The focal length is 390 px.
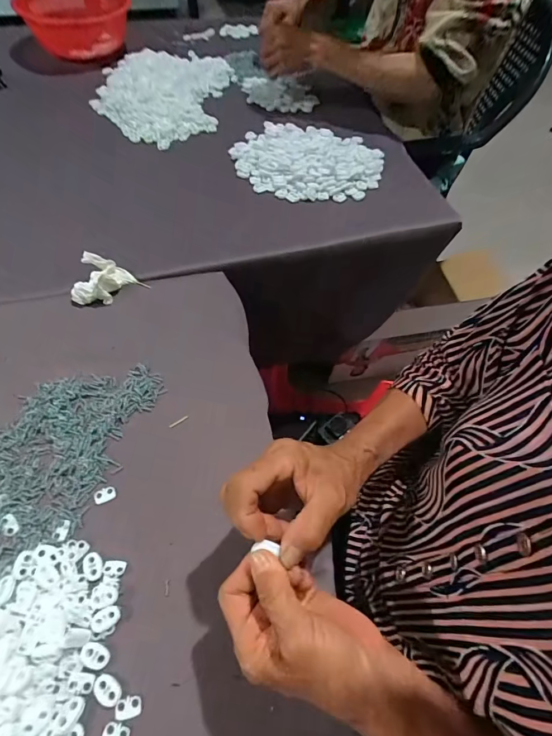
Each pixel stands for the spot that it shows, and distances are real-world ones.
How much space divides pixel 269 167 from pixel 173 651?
0.672m

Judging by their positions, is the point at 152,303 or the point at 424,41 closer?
the point at 152,303

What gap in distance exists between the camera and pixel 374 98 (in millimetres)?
727

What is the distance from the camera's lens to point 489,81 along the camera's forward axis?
0.730m

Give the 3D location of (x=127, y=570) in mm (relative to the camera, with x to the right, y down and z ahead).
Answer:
(-130, 177, 341)

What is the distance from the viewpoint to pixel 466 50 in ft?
2.062

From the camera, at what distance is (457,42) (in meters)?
0.626

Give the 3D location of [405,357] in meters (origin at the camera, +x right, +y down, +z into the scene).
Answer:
(0.334, -0.028, 1.006)

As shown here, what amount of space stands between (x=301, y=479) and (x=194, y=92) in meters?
0.824

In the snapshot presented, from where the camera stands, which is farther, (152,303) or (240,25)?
(240,25)

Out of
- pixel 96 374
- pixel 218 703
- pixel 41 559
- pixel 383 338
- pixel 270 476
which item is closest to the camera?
pixel 270 476

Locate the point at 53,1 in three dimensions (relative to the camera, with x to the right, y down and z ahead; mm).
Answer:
(-522, -862, 917)

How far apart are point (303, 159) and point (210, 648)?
0.692 meters

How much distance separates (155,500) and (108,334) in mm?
208

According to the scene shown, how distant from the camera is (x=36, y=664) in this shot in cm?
29.0

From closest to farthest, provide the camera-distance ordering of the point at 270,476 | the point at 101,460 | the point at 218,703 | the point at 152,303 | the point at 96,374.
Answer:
1. the point at 270,476
2. the point at 218,703
3. the point at 101,460
4. the point at 96,374
5. the point at 152,303

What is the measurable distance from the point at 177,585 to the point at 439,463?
9.63 inches

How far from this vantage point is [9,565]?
0.329 m

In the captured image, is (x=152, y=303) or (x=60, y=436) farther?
(x=152, y=303)

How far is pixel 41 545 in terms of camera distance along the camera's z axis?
33.9 centimetres

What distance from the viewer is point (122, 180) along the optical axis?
2.723ft

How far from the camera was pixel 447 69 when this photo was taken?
2.166ft

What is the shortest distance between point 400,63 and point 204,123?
14.22 inches
